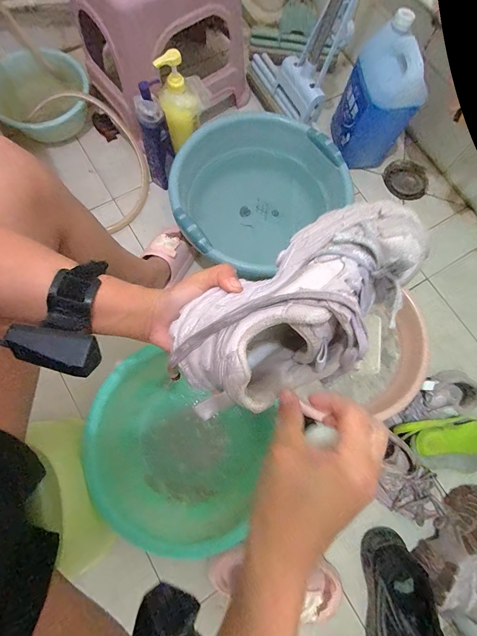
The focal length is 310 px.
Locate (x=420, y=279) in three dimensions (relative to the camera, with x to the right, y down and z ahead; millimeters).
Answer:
(449, -92, 761)

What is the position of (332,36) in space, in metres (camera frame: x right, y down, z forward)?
(0.188, -0.561, 0.643)

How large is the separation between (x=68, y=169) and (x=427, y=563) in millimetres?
1126

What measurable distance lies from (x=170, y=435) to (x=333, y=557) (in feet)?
1.485

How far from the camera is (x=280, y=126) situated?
67.8 cm

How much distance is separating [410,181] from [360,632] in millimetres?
1043

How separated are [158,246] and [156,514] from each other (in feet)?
1.765

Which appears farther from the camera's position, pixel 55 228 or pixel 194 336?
pixel 55 228

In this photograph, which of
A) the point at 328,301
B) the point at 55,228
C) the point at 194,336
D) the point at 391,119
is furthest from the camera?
the point at 391,119

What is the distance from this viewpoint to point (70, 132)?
0.748m

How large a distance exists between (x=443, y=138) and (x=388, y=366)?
0.595 m

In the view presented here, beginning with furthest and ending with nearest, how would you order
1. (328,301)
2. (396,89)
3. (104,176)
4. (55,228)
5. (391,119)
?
(104,176) > (391,119) > (396,89) > (55,228) > (328,301)

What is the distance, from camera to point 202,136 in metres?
0.665

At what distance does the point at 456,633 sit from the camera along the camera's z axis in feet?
1.882

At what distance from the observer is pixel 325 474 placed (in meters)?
0.170

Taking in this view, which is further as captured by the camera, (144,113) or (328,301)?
(144,113)

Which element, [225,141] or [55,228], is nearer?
[55,228]

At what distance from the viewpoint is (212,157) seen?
2.308 ft

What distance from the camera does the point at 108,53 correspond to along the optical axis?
751mm

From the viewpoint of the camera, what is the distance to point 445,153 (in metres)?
0.796

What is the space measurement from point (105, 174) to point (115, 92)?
172 millimetres

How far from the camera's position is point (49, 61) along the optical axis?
0.739 m

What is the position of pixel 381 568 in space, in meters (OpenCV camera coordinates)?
(0.267, 0.468, 0.550)
